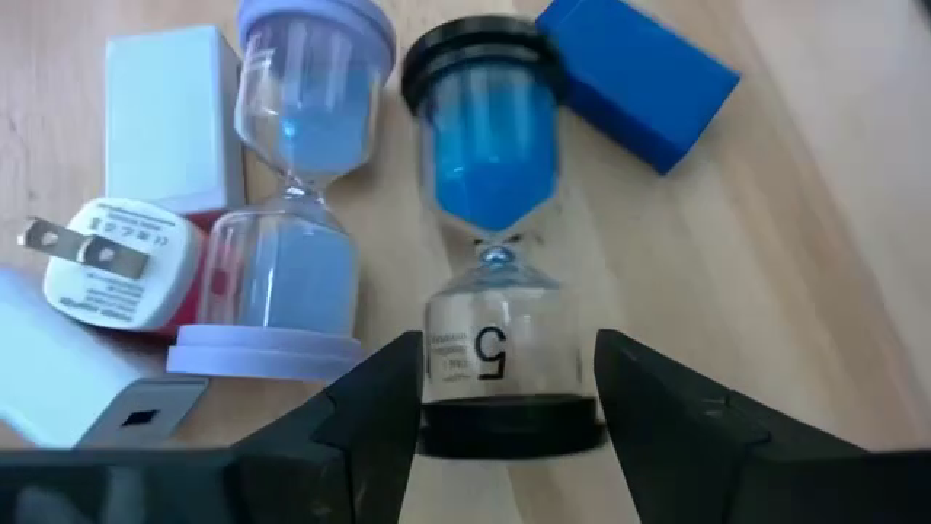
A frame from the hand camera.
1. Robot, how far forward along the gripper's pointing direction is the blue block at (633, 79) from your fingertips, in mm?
54 mm.
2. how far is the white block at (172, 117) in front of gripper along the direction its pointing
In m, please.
0.043 m.
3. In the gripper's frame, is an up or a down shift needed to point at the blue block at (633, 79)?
Up.
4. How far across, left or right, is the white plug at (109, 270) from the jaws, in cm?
8.9 cm to the left.
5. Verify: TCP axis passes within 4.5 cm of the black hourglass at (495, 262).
Yes.
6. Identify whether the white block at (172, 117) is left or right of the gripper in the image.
Left.
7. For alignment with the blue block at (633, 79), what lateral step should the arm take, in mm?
39 mm to the right.
